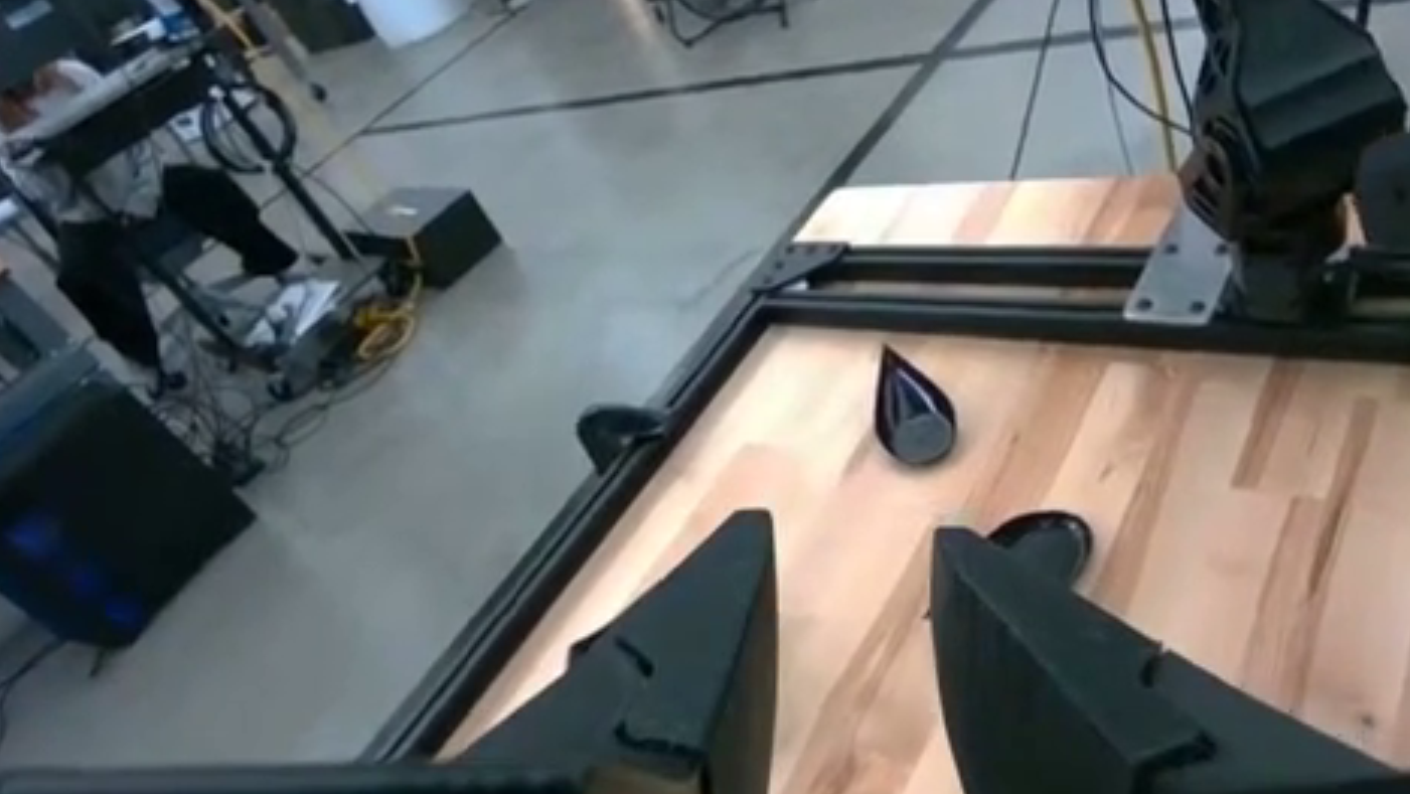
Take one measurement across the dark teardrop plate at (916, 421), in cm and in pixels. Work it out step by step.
Physical size ≈ 4.7 cm
Edges: (877, 407), (952, 407)
Size in the image = 952 − 877 = 75 px
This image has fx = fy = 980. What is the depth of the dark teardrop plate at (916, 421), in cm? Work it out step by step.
Distance from the camera = focal length × physical size / size in the image = 980 × 4.7 / 75 = 61.4 cm
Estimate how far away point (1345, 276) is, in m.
0.523
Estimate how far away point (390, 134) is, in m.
4.800
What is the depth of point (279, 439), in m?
2.954
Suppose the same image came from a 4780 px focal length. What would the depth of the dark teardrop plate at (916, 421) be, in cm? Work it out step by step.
Distance from the camera = focal length × physical size / size in the image = 4780 × 4.7 / 75 = 299.5 cm
